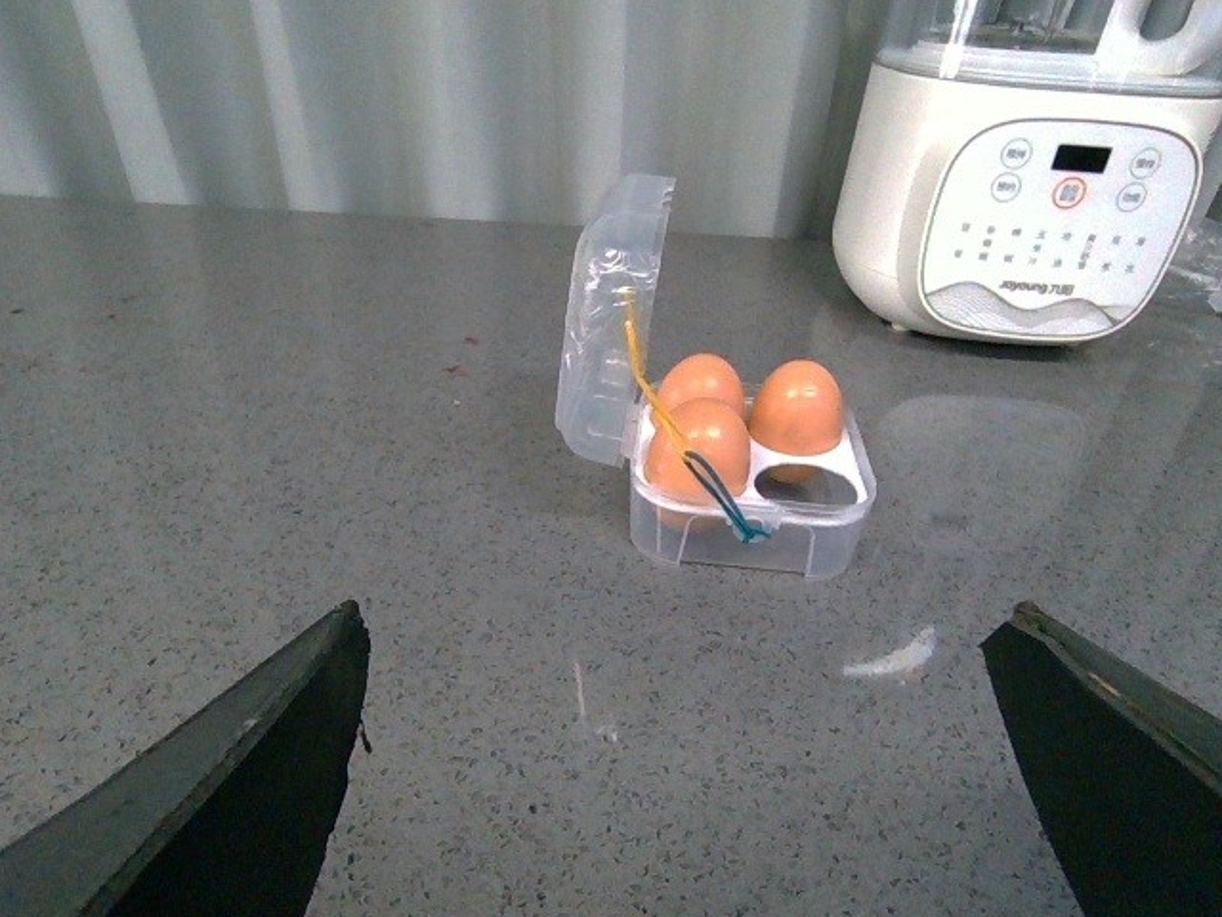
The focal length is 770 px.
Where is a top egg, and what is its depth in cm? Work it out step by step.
Position in the image: (707, 373)
Opposite edges: (664, 379), (742, 387)
Size in the image = √((742 − 664)² + (387 − 379)²) = 78 px
Physical size ≈ 3.5 cm
Distance = focal length × physical size ÷ size in the image = 770 × 3.5 ÷ 78 = 34.6 cm
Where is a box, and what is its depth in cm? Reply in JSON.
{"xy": [812, 520], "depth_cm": 29.2}
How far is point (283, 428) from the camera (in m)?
0.394
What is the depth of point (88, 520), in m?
0.323
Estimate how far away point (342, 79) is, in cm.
69.6
